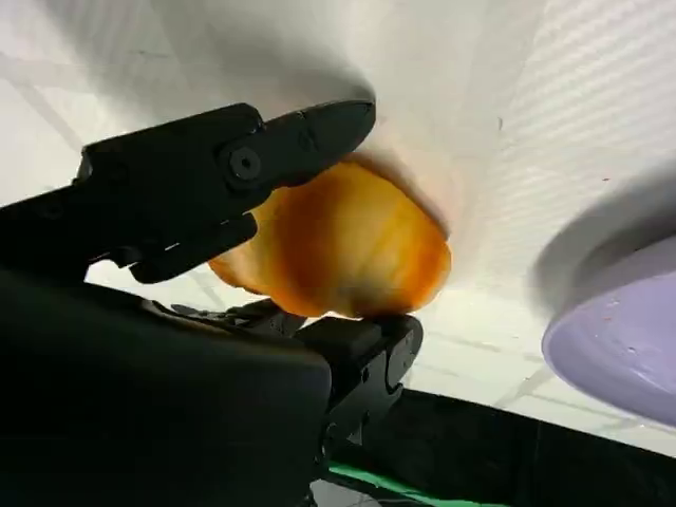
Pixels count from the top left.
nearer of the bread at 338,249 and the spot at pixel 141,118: the bread at 338,249
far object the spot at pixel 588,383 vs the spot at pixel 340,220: the spot at pixel 588,383
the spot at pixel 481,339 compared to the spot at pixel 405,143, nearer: the spot at pixel 405,143
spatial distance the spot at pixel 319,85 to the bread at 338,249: 5 cm
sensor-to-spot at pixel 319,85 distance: 12 cm
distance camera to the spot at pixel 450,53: 10 cm
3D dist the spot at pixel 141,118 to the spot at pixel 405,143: 10 cm
